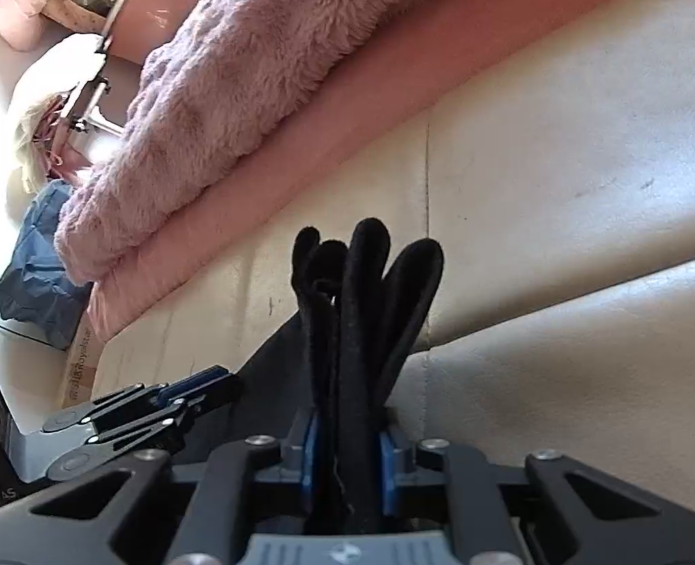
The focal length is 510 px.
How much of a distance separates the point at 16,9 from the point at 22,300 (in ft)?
3.81

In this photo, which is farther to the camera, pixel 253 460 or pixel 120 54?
pixel 120 54

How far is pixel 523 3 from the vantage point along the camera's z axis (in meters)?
0.25

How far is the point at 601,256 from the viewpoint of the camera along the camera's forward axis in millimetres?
171

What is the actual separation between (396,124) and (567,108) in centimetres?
13.4

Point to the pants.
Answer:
(365, 317)

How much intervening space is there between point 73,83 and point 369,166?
155.9 centimetres

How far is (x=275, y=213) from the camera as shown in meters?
0.42

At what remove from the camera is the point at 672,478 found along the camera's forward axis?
120 millimetres

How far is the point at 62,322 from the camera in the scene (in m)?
1.38

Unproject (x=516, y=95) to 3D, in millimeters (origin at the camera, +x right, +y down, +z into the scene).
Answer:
(86, -96, 237)

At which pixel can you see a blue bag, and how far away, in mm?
[37, 276], 1313 mm

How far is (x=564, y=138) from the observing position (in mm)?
203

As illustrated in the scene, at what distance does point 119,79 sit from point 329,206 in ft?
6.22

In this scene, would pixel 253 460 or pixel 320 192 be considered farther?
pixel 320 192

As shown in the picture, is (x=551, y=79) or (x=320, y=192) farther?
(x=320, y=192)

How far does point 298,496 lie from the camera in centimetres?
8.9

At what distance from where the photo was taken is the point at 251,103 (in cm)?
39.8

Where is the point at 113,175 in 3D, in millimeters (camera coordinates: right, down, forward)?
(-290, -134, 573)
